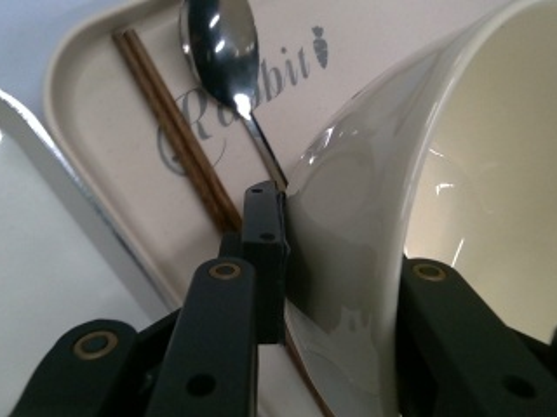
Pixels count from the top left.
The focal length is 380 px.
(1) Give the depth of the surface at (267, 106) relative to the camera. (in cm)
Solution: 17.2 cm
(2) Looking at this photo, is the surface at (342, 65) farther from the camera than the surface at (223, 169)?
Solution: yes
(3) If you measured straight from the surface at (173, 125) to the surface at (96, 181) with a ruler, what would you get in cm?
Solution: 3.6 cm
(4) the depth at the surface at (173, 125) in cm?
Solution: 14.8 cm
